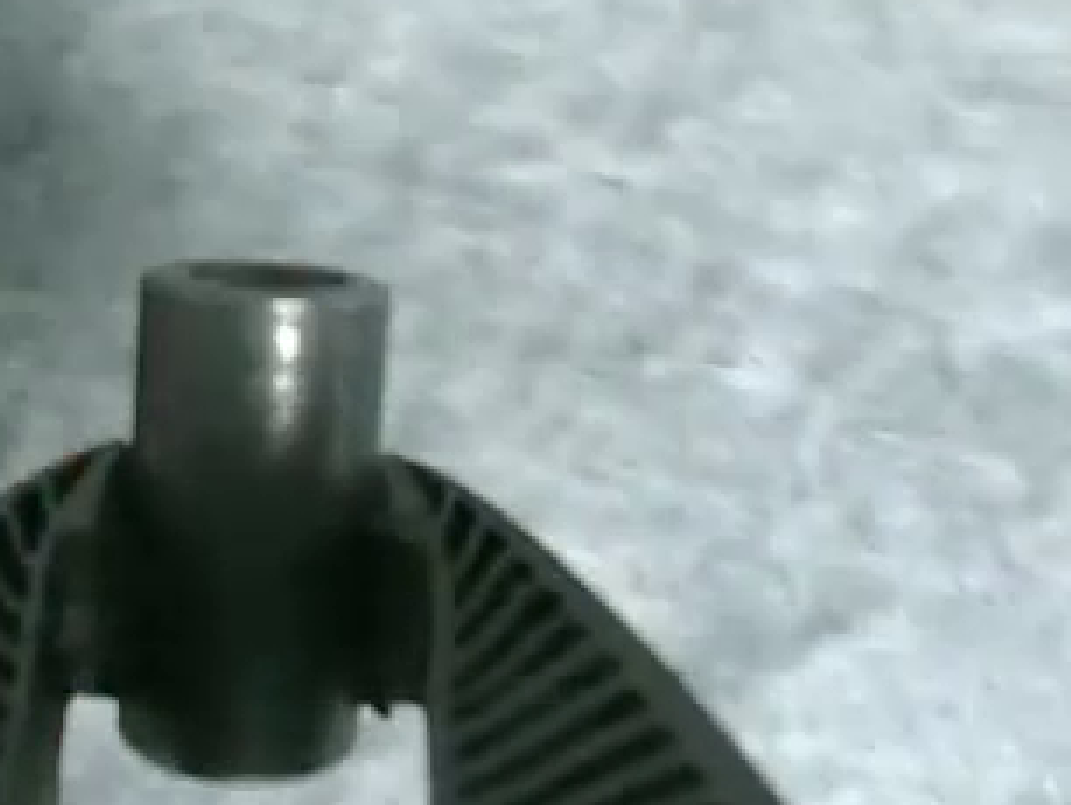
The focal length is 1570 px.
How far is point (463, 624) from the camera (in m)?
0.104
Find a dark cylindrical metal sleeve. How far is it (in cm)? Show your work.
Location: (253, 463)
Edges: (125, 509), (355, 531)
Size in the image = sqrt((355 - 125)^2 + (531 - 509)^2) = 231 px
Actual size ≈ 1.7 cm
Distance from the camera = focal length * actual size / size in the image = 1570 * 1.7 / 231 = 11.6 cm
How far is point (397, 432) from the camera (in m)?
0.198
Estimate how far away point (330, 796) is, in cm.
18.8
